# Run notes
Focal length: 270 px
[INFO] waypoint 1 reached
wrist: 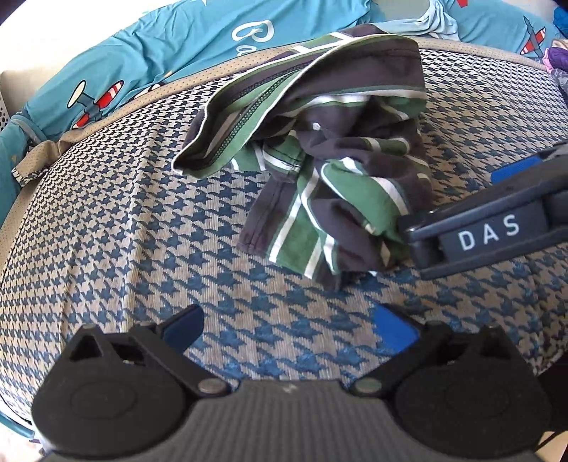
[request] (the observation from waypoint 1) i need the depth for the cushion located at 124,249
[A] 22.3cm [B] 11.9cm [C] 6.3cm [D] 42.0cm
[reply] [A] 22.3cm
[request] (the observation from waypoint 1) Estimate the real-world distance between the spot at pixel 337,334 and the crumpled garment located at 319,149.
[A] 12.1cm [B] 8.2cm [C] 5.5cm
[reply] [A] 12.1cm
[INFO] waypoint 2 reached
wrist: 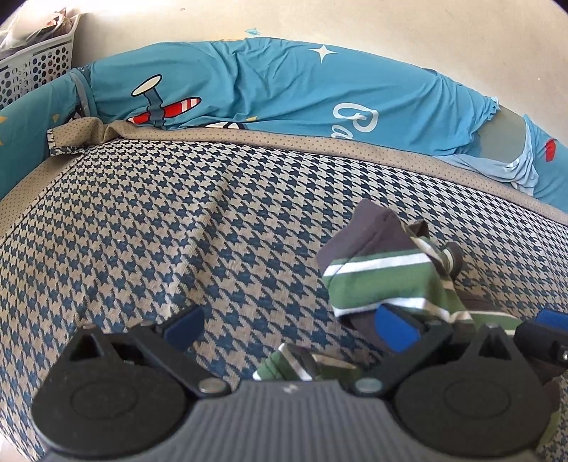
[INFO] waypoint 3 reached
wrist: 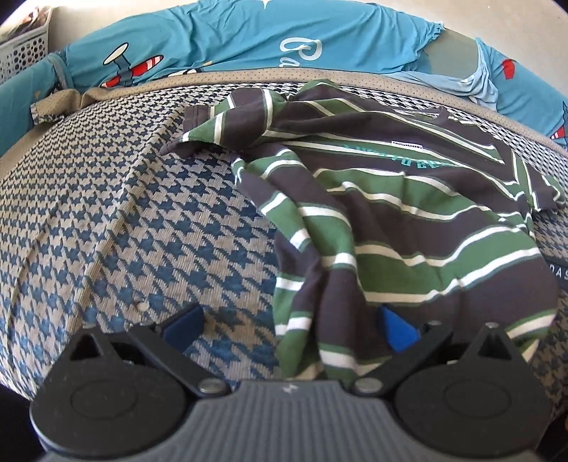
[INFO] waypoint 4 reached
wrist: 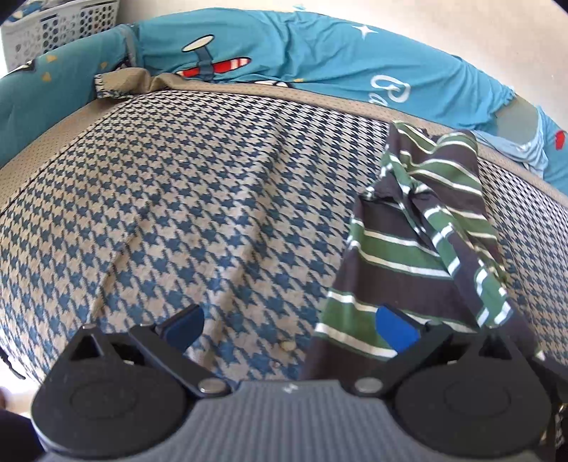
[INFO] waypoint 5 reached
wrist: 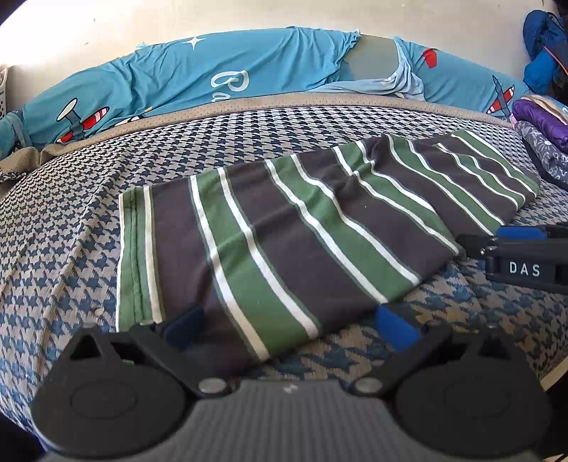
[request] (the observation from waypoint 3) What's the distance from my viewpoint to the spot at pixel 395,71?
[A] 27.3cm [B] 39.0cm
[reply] [B] 39.0cm
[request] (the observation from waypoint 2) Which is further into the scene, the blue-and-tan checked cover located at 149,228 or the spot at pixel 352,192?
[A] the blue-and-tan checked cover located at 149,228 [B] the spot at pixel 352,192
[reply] [B] the spot at pixel 352,192
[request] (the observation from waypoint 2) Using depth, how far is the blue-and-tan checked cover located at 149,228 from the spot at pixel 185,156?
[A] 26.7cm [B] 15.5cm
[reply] [B] 15.5cm
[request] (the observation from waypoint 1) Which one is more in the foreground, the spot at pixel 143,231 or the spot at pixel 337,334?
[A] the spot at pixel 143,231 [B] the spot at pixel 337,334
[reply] [B] the spot at pixel 337,334
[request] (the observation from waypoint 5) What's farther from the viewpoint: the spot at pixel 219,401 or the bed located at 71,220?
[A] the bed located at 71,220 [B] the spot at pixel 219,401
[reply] [A] the bed located at 71,220
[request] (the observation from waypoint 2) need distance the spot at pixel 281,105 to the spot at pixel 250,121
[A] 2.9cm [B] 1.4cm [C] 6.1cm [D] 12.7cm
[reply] [C] 6.1cm
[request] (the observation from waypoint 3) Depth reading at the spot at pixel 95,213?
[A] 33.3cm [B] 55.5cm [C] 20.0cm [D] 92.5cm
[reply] [C] 20.0cm
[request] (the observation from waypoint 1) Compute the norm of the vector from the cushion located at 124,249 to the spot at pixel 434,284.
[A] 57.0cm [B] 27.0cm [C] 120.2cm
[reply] [B] 27.0cm
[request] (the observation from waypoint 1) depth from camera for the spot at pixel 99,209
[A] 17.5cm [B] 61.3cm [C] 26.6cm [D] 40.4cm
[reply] [C] 26.6cm
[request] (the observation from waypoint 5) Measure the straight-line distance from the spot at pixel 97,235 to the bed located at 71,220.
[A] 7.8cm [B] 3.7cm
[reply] [A] 7.8cm
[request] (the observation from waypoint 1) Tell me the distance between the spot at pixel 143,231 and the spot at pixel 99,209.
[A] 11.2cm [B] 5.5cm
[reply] [A] 11.2cm
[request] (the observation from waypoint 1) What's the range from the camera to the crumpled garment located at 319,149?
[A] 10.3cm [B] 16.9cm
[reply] [B] 16.9cm
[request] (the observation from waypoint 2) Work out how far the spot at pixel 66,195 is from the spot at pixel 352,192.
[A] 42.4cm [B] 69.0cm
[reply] [A] 42.4cm
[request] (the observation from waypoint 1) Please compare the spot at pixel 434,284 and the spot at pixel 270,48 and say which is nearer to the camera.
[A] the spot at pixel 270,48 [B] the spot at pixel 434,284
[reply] [B] the spot at pixel 434,284
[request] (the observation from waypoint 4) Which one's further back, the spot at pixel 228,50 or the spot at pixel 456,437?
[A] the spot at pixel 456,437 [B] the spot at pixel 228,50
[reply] [B] the spot at pixel 228,50
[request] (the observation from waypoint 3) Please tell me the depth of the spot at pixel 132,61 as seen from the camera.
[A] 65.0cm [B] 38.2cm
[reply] [B] 38.2cm
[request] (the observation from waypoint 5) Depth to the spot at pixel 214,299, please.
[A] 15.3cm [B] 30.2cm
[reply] [A] 15.3cm
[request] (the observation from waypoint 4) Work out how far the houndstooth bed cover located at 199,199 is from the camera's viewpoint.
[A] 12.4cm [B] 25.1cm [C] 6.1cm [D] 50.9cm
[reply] [B] 25.1cm
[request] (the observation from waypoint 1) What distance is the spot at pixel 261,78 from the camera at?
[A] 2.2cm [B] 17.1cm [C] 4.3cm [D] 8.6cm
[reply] [B] 17.1cm
